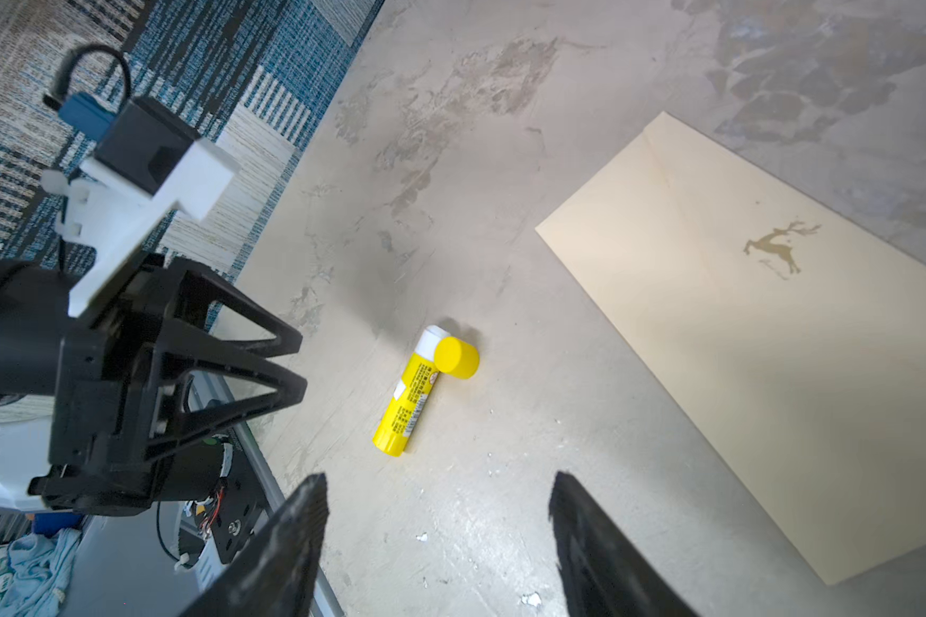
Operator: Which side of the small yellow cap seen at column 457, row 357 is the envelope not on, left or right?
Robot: left
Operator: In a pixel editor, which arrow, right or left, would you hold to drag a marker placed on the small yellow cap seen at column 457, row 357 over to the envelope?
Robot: right
